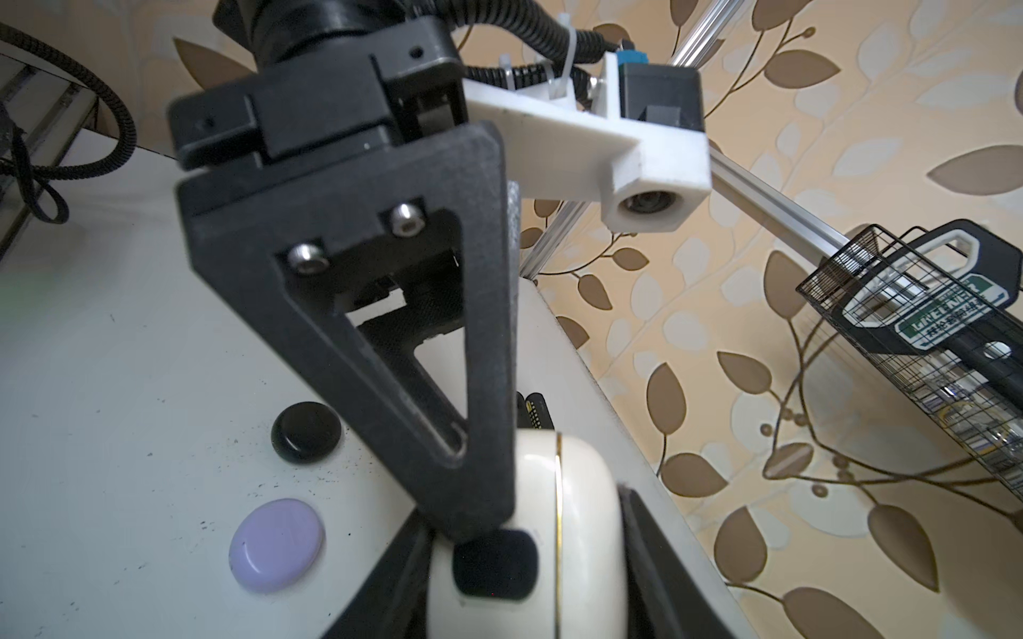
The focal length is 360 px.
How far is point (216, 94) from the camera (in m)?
0.08
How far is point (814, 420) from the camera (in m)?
0.50
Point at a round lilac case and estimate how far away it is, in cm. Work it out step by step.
Pixel: (278, 538)
Edges: (246, 516), (303, 573)
Apparent size = √((303 - 246)² + (573 - 516)²) = 81 px
Real size ≈ 4.9 cm
Depth = focal length × real size / apparent size = 360 × 4.9 / 81 = 21.8 cm
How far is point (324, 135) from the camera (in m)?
0.08
